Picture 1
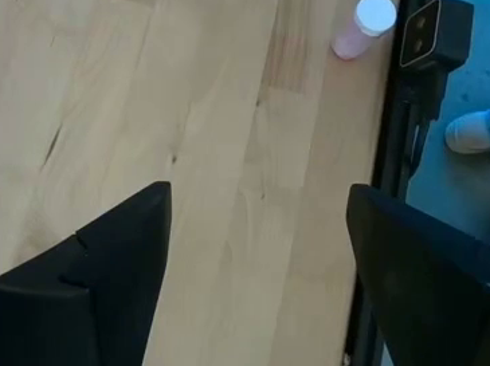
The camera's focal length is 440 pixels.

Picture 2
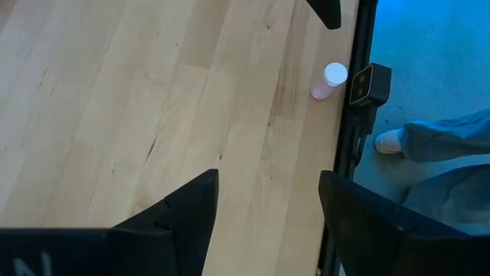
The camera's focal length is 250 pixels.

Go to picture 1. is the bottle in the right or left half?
Right.

